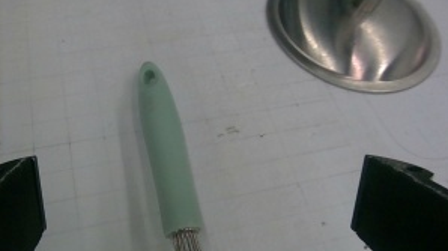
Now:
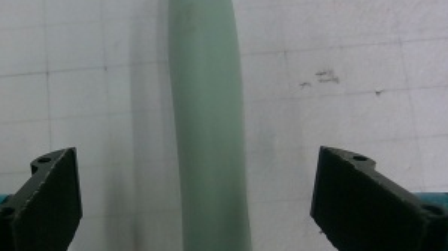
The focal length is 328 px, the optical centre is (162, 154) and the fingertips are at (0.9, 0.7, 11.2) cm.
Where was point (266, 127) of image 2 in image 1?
[202, 159]
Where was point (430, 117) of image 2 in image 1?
[292, 145]
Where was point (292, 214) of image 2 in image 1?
[225, 207]
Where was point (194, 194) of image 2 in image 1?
[164, 188]
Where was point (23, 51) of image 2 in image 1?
[54, 133]
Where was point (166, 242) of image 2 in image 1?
[151, 233]
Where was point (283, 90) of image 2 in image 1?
[208, 139]
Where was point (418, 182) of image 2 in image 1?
[295, 180]
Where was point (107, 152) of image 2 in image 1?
[109, 183]
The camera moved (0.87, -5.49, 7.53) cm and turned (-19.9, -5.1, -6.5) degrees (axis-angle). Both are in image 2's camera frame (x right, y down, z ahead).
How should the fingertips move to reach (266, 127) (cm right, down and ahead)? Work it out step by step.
Match in image 1: (202, 159)
Lens distortion: small
With the camera's turn undone = (202, 159) rotated by (19.9, 5.1, 6.5) degrees = (241, 47)
Parallax in y = 47 − 127 = -80 px
Pixels from centre = 47 − 154 = -107 px
Depth = (focal length × move down − pixels from centre × move ahead) / parallax = (328 × (-5.49) − (-107) × 7.53) / (-80) = (-1800.72 − (-805.71)) / (-80) = -995.01 / (-80) = 12.4 cm
Right of the camera = (x − centre x) × depth / focal length = (266 − 162) × 12.4 / 328 = 3.9 cm
Down from the camera = (y − centre y) × depth / focal length = (127 − 154) × 12.4 / 328 = -1.0 cm
From the fingertips = (right, down, depth) − fingertips = (3.9, -1.0, 12.4) − (0.9, 0.7, 11.2) = (3.0, -1.7, 1.2) cm
Is that point where the fingertips would close? no
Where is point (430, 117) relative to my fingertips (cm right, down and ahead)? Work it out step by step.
Match in image 1: (292, 145)
Lens distortion: small
With the camera's turn undone = (292, 145) rotated by (19.9, 5.1, 6.5) degrees = (345, 41)
Parallax in x = 345 − 430 = -85 px
Pixels from centre = 345 − 162 = 183 px
Depth = (focal length × move right − pixels from centre × move ahead) / parallax = (328 × 0.87 − 183 × 7.53) / (-85) = (285.36 − 1377.99) / (-85) = -1092.63 / (-85) = 12.9 cm
Right of the camera ≈ 10.7 cm
Down from the camera ≈ -1.4 cm
From the fingertips = (right, down, depth) − fingertips = (10.7, -1.4, 12.9) − (0.9, 0.7, 11.2) = (9.8, -2.1, 1.7) cm
Is that point where the fingertips would close? no
